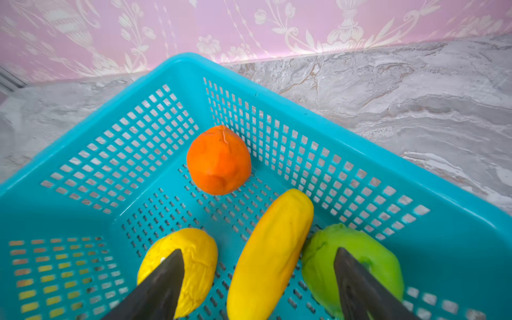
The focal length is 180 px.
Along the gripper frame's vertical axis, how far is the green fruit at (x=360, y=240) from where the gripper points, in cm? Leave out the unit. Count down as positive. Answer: 2.8
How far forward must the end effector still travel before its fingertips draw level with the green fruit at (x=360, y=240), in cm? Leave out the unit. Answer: 3.2
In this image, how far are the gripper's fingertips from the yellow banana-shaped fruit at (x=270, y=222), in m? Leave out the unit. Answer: 0.081
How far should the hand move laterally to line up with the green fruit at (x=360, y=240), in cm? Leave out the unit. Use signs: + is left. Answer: -8.0
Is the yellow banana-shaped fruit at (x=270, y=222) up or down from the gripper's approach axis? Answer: down
